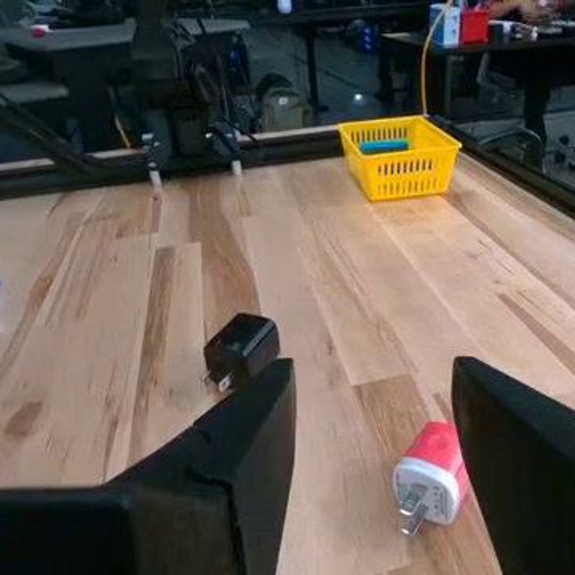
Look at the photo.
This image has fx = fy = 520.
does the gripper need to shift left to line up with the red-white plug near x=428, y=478 No.
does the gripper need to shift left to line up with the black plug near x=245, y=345 Yes.
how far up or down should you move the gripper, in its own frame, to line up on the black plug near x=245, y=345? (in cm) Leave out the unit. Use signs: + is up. -8.7
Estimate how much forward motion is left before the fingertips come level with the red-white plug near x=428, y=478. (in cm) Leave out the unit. 8.2
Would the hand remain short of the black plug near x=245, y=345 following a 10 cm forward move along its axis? Yes.
